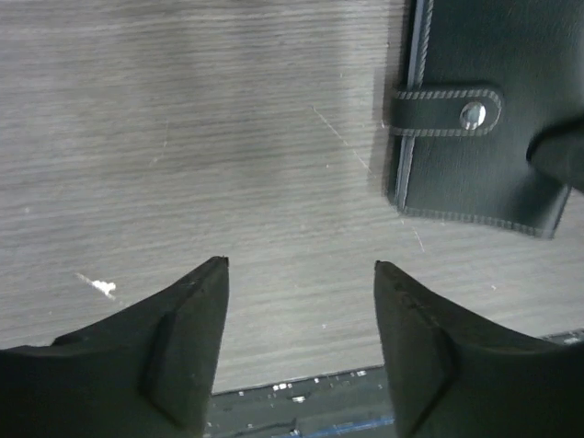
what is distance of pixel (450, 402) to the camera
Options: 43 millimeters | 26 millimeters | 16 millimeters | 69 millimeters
69 millimeters
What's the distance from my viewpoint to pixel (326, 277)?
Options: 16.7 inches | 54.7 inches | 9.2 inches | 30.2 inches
9.2 inches
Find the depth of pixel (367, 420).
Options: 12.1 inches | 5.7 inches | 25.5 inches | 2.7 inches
12.1 inches
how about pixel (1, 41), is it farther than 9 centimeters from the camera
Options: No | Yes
Yes
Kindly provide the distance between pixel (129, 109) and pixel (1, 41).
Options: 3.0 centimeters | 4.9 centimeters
4.9 centimeters
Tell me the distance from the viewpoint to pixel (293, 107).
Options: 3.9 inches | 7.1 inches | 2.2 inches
7.1 inches
